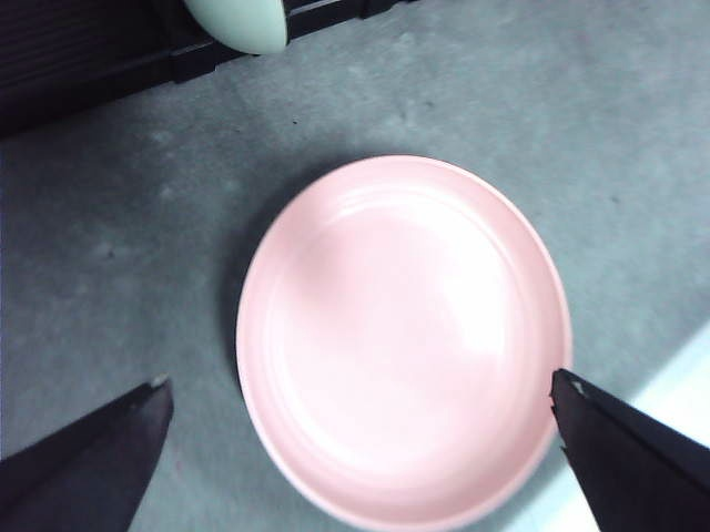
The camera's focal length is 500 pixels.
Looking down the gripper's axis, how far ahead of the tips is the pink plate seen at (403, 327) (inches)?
6.3
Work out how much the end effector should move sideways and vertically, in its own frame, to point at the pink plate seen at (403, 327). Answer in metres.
0.023 right, 0.067 down
